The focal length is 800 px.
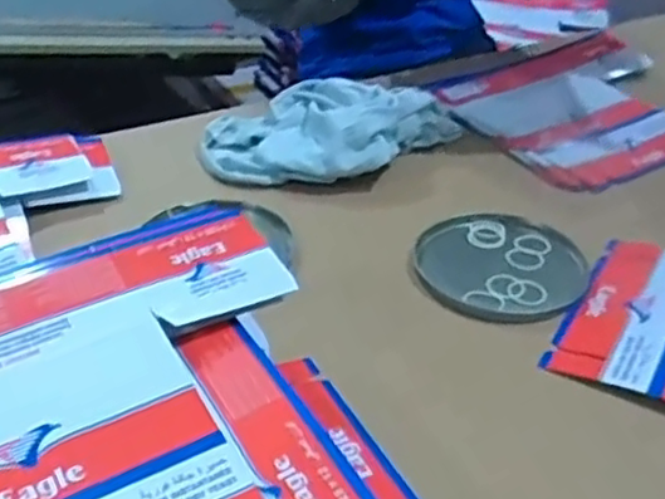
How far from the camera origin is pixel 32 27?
75.60 inches

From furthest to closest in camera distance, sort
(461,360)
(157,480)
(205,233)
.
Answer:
(461,360), (205,233), (157,480)

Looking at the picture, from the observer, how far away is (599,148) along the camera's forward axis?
3.446ft

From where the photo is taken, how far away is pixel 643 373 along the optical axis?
68.2cm

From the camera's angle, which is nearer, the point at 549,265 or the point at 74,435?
the point at 74,435

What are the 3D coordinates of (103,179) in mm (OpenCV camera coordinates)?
(-266, -80, 906)

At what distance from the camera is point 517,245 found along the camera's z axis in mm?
841

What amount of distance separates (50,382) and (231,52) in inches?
69.44

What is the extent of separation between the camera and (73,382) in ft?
1.746

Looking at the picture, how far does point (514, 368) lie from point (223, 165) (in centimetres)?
40.8

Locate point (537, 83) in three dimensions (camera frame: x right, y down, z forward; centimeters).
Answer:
(27.2, -22.4, 112.7)

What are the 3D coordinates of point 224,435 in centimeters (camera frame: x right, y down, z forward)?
(-7.3, 12.3, 51.9)

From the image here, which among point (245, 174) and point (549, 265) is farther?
point (245, 174)

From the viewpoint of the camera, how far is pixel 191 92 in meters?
2.736

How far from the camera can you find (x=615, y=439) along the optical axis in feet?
2.272

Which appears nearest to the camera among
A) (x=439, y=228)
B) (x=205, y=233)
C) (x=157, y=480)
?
(x=157, y=480)

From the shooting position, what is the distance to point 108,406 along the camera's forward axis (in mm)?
526

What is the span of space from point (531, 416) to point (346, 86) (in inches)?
18.13

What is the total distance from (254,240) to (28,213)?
1.096ft

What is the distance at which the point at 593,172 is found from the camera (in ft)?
3.154

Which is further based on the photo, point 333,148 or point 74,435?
point 333,148

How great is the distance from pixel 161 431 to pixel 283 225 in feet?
1.231

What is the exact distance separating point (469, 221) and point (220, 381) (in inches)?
16.04
